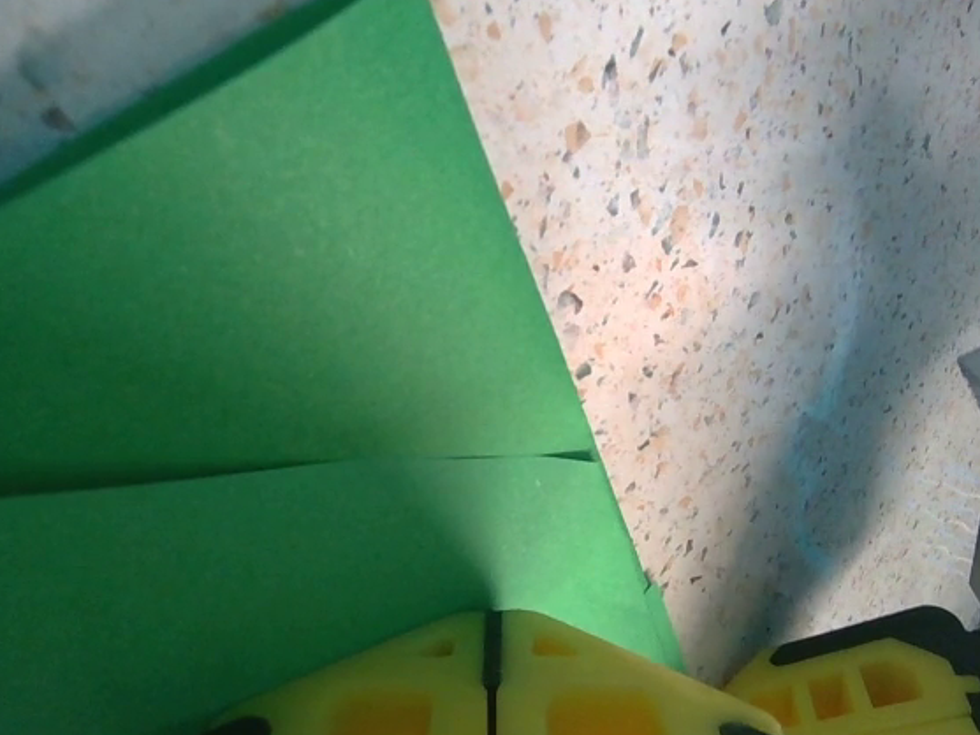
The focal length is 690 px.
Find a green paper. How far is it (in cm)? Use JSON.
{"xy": [280, 280], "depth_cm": 6.0}
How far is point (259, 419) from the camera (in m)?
0.063
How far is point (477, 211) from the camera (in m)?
0.072
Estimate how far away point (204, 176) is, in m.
0.053
